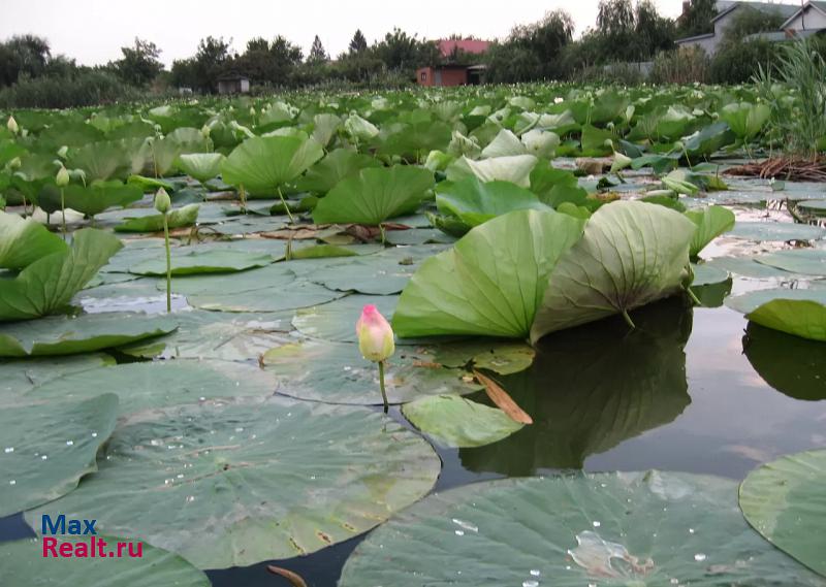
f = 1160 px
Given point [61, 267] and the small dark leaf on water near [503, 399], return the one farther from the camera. The more distant is point [61, 267].
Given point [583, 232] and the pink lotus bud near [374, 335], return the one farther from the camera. The more distant is point [583, 232].
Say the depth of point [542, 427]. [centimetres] The depth is 166.6 centimetres.
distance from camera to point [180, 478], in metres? Somewhere near 1.518 metres.
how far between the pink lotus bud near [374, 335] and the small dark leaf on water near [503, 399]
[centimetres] Best guess: 24.3 centimetres.
